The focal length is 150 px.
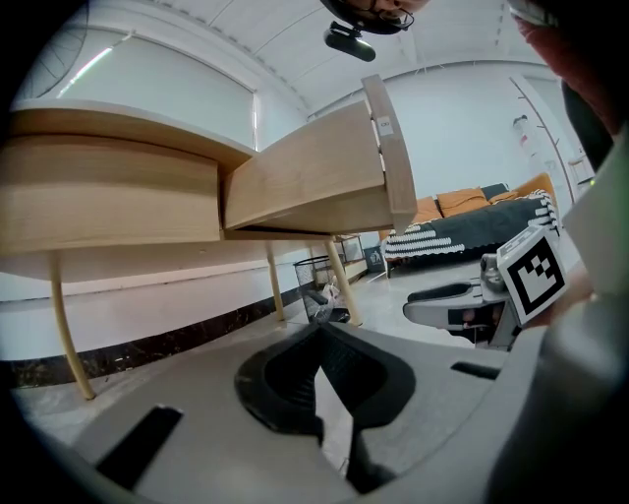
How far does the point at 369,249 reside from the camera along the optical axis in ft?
5.562

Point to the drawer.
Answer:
(305, 182)

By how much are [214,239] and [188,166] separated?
101 millimetres

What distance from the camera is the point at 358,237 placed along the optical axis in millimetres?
1768

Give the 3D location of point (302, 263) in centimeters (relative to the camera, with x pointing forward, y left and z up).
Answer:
(60.0, 5.4, -5.3)

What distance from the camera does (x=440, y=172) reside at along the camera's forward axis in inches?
54.39

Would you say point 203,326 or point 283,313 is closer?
point 203,326

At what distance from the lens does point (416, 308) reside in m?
0.154

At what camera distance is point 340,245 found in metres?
1.891

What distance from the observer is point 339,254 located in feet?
6.126

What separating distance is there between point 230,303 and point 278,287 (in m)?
0.269

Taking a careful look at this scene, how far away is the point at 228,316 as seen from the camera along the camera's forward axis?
0.653 m

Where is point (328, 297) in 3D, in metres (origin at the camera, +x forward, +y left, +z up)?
(0.589, -0.054, -0.194)

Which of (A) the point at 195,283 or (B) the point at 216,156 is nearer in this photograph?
(B) the point at 216,156

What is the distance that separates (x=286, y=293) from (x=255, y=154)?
3.168 feet

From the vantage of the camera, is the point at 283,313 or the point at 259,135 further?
the point at 259,135

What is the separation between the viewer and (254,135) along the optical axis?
1.298 meters

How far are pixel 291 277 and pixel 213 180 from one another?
1002mm
